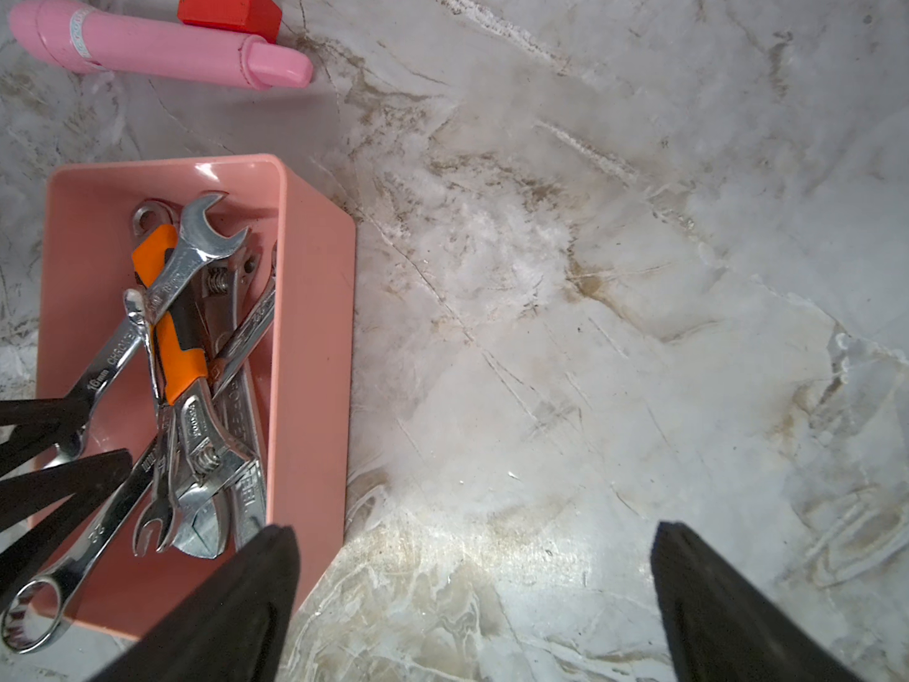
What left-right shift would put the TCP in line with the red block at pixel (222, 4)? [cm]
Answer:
Left 17.1 cm
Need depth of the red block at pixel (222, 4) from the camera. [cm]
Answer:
27.6 cm
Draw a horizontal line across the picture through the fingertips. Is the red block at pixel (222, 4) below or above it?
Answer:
Above
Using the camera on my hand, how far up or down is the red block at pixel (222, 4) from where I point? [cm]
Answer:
Up 13.1 cm
